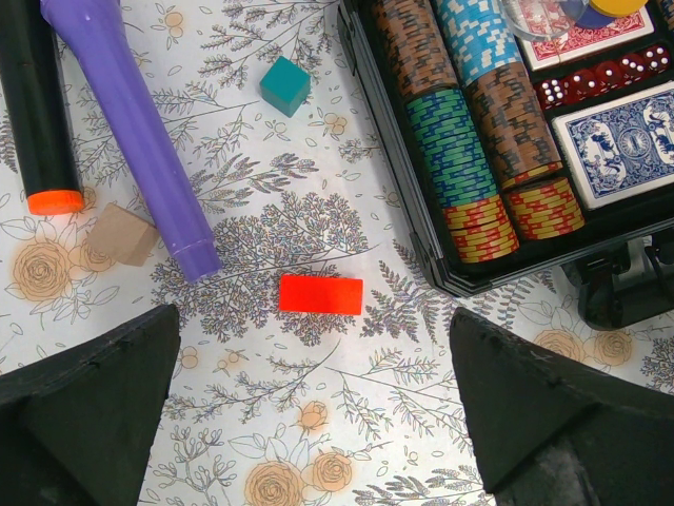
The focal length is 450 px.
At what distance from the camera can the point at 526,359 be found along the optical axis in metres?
0.10

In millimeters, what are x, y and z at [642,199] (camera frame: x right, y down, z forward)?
(200, -35, 303)

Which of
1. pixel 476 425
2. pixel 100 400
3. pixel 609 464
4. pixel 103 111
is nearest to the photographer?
pixel 609 464

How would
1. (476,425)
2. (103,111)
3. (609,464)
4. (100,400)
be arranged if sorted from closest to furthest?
(609,464), (100,400), (476,425), (103,111)

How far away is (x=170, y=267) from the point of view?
30.9 cm

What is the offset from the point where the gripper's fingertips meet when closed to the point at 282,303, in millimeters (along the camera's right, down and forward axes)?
(-27, 13, 148)

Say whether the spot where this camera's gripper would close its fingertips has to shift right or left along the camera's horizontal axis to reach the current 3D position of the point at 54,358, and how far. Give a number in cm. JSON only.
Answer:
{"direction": "left", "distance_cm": 5.3}

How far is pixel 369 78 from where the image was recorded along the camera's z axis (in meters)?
0.29

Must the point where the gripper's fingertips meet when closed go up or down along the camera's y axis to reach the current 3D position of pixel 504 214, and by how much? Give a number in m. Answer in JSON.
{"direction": "up", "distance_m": 0.044}

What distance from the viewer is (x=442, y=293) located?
1.046 feet

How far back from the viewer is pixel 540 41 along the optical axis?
1.022 ft

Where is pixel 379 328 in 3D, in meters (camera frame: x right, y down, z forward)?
(0.029, 0.052, 0.314)

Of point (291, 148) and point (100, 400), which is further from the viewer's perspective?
point (291, 148)

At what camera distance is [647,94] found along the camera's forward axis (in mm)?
313

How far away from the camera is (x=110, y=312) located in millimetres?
304

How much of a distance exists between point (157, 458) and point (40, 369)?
0.25 m

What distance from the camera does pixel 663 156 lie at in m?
0.31

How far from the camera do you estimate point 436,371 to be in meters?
0.31

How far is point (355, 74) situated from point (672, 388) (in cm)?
31.4

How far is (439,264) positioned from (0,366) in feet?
0.99

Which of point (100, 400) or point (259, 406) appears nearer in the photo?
point (100, 400)

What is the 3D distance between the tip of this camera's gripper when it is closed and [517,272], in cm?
17.1

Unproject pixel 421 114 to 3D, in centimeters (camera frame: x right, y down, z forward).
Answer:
(5.3, -8.7, 28.7)

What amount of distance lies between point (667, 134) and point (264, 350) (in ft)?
1.01

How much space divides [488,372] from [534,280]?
9.15 inches

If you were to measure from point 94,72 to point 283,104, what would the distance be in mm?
123

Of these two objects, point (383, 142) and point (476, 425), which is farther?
point (383, 142)
